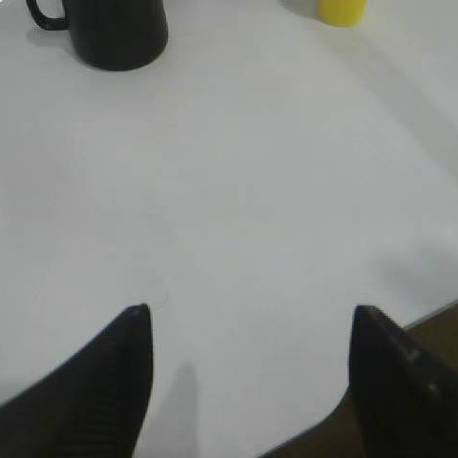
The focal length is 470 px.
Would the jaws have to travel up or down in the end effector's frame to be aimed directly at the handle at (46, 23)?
up
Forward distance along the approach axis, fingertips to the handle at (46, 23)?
36 centimeters
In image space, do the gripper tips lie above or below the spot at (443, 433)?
above
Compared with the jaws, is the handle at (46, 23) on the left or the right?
left
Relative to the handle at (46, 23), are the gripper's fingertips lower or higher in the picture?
lower
